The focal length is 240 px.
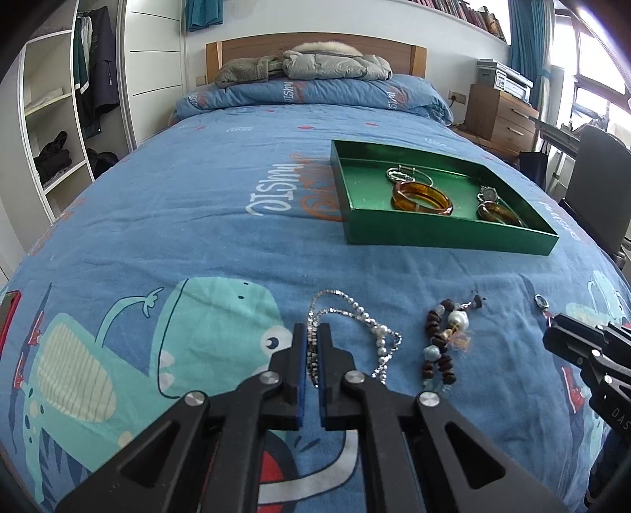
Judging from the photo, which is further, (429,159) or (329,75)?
(329,75)

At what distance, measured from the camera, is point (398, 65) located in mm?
1182

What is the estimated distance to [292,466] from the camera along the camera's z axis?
9.7 cm

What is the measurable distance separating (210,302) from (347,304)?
0.10m

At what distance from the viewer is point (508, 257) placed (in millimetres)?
202

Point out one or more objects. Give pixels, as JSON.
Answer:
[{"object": "silver rhinestone-and-pearl necklace", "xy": [381, 336]}]

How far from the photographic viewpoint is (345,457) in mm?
101

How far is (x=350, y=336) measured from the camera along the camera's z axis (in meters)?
0.15

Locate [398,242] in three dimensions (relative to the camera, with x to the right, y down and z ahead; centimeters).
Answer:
(7.7, -2.1, 20.6)

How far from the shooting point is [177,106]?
97.0cm

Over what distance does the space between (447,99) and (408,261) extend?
202.5 centimetres

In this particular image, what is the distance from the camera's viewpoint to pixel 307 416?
118 millimetres

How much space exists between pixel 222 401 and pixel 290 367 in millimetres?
26

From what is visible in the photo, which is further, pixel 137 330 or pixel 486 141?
pixel 486 141

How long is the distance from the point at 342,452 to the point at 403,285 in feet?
0.42

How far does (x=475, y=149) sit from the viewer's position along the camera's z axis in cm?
62.0

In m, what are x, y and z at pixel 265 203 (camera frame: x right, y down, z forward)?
(-0.051, -0.068, 0.255)

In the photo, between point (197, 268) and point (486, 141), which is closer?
point (197, 268)
